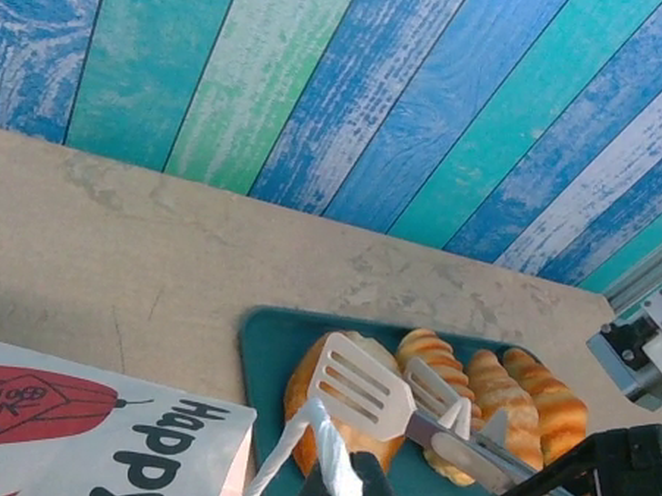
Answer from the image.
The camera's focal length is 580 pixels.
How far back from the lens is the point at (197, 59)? approximately 52.3 cm
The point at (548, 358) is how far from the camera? approximately 69.5 cm
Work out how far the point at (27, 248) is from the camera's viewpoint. approximately 43.6 cm
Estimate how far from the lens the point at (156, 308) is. approximately 45.8 cm
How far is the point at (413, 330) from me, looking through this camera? approximately 57.5 cm
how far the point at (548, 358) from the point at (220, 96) approximately 48.7 cm
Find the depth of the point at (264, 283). approximately 53.8 cm
